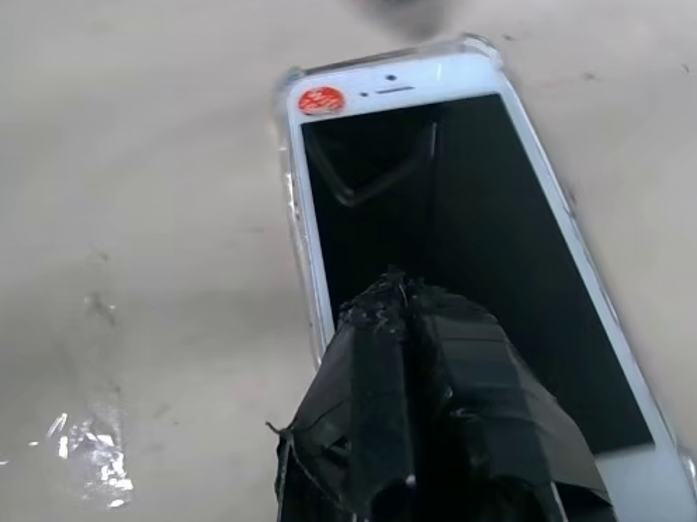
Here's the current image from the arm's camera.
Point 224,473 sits 0.112 m from the camera.
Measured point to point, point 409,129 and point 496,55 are 0.037 m apart.
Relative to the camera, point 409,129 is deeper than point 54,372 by 0.022 m.
